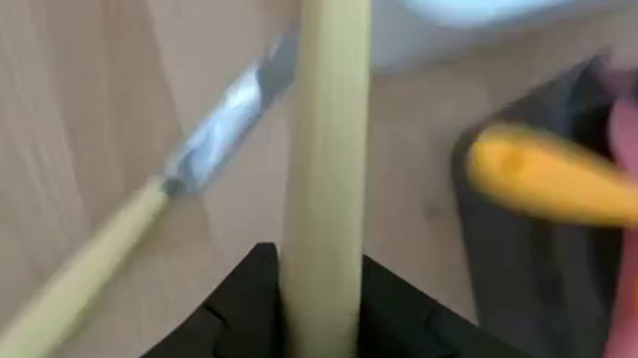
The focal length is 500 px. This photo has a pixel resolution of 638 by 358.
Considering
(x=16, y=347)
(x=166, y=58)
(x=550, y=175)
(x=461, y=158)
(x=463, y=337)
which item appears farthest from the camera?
(x=461, y=158)

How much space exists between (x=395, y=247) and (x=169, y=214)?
10.2 centimetres

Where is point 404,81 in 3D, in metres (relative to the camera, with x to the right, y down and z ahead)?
(0.039, -0.046, 0.242)

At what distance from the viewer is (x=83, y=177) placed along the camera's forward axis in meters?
0.199

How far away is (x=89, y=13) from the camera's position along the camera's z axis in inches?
8.10

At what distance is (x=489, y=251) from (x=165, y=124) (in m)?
0.148

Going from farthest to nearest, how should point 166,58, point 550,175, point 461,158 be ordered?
1. point 461,158
2. point 166,58
3. point 550,175

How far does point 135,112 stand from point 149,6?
0.158 ft

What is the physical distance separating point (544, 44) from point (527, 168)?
0.152 meters

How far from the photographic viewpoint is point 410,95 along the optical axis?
24.2 centimetres

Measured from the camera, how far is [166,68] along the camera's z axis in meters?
0.213

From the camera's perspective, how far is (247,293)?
77 millimetres

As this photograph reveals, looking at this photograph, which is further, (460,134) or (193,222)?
(460,134)

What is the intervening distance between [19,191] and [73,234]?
2.9 centimetres

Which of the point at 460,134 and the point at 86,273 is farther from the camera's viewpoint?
the point at 460,134

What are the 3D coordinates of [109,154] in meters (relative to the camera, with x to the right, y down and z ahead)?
(-0.089, -0.011, 0.203)

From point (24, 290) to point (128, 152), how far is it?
71 millimetres

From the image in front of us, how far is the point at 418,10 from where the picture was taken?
0.160 meters

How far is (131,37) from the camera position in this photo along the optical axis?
210 mm

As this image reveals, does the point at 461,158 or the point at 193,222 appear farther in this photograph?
the point at 461,158

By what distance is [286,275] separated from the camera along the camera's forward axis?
0.078 m

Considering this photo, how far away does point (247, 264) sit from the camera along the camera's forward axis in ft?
0.296

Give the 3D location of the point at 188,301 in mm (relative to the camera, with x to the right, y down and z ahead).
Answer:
(-56, 52, 207)
